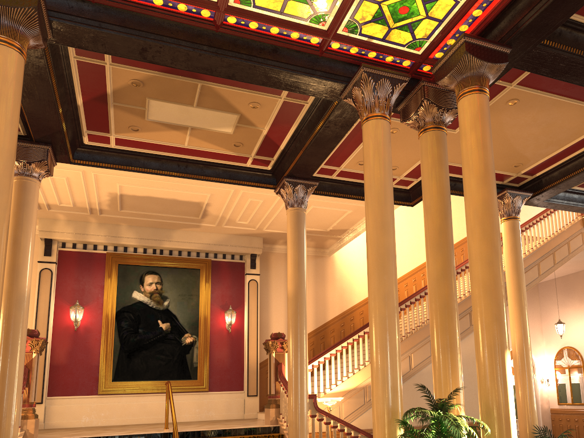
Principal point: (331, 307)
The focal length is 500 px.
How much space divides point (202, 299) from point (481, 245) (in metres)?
9.06

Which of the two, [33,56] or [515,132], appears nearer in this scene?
[33,56]

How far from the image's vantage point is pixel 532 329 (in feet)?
56.5

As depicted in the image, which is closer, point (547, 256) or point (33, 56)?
point (33, 56)

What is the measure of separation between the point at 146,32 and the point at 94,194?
5768 mm

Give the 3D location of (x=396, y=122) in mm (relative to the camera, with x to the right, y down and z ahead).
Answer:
(974, -2878, 7737)

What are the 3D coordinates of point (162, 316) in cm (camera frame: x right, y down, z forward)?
(-422, 24, 1245)

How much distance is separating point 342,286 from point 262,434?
664cm

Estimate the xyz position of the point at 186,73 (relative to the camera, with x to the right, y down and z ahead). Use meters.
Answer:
(-1.90, -3.01, 6.39)

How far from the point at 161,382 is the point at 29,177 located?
6.11 m

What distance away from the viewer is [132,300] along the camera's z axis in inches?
482

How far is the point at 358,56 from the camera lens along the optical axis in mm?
6158

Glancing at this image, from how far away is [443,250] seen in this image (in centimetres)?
603

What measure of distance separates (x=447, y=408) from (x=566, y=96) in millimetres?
5156

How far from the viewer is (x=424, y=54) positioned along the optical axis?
6125 mm

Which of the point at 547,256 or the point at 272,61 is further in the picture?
the point at 547,256

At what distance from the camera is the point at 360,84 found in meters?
6.02

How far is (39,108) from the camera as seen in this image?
21.4 ft

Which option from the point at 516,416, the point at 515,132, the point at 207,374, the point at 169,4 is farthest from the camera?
the point at 516,416

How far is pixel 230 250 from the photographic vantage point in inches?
513

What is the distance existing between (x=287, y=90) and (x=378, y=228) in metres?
2.24

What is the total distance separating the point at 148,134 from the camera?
7.83 m

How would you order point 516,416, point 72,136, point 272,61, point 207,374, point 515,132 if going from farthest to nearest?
point 516,416
point 207,374
point 515,132
point 72,136
point 272,61
